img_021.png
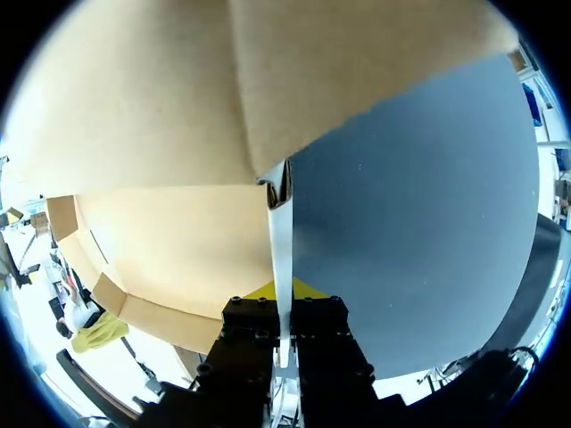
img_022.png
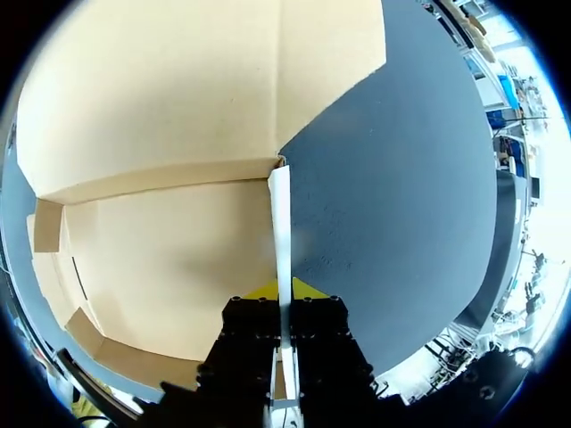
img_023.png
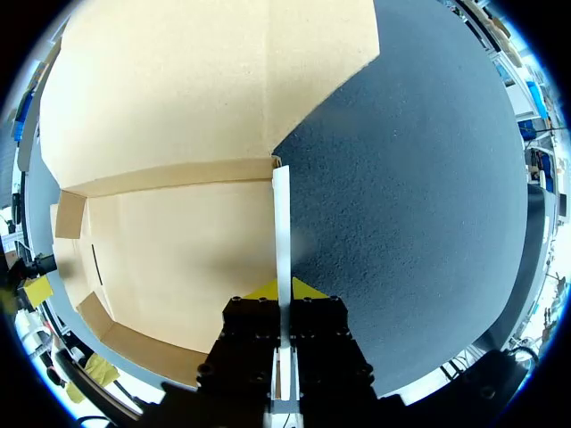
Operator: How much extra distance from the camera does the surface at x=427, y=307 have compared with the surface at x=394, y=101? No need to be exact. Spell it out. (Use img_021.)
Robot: two centimetres
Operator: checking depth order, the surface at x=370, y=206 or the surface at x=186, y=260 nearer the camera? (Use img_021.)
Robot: the surface at x=186, y=260
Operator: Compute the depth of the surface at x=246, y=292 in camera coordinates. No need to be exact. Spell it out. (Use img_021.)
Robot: twelve centimetres
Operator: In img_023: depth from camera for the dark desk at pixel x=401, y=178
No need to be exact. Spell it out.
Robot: eleven centimetres
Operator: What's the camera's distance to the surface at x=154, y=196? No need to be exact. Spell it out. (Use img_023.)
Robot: ten centimetres
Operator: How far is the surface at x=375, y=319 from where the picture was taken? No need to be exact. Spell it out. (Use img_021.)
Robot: sixteen centimetres
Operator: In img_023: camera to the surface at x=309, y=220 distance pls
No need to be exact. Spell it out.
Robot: eleven centimetres
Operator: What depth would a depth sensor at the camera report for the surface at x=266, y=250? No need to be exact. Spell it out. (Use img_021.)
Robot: ten centimetres
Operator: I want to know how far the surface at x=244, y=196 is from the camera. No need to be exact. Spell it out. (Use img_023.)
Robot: ten centimetres
